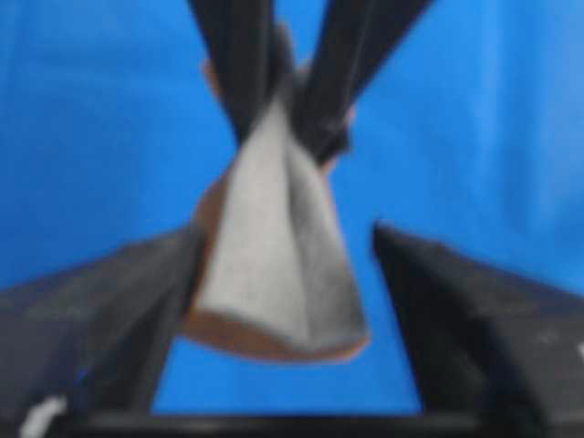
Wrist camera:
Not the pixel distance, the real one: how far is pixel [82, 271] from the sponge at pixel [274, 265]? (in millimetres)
44 mm
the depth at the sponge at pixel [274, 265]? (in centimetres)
13.9 cm
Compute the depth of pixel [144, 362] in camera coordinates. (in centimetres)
13.0 cm
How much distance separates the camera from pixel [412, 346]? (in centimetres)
13.6 cm
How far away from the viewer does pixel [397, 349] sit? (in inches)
11.8 in
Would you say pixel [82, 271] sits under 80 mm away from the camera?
no
